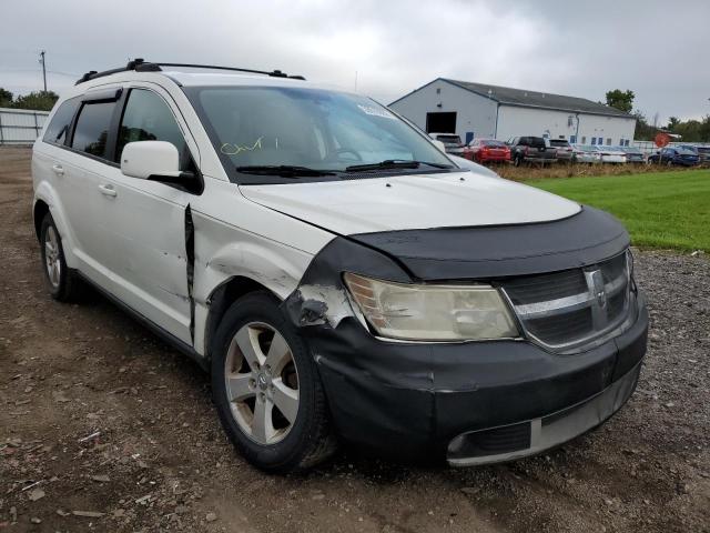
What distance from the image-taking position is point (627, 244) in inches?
111

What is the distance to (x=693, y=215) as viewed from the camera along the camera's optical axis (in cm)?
1099

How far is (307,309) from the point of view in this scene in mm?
2268

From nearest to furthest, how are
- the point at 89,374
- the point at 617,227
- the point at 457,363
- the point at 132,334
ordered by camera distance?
the point at 457,363 → the point at 617,227 → the point at 89,374 → the point at 132,334

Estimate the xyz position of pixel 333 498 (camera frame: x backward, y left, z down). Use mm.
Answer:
(-2555, 90, 963)

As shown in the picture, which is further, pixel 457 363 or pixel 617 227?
pixel 617 227

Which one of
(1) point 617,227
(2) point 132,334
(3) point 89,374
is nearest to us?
(1) point 617,227

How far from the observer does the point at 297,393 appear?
242cm

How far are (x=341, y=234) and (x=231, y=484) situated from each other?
1.22 metres

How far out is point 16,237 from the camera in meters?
8.14

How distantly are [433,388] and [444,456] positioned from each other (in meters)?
0.30

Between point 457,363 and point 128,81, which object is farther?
point 128,81

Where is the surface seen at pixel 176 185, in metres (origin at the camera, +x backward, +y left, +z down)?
(-3.14, 0.91, -0.41)

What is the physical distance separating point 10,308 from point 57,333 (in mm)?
915

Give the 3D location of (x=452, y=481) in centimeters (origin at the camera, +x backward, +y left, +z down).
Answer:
(-270, -43, 94)

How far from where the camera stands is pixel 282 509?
248 centimetres

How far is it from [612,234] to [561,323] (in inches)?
25.7

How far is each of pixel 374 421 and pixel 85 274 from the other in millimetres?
3112

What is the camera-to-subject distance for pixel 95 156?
13.8ft

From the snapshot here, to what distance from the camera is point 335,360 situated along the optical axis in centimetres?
221

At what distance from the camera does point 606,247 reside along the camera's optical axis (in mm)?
2541

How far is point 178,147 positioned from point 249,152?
423mm
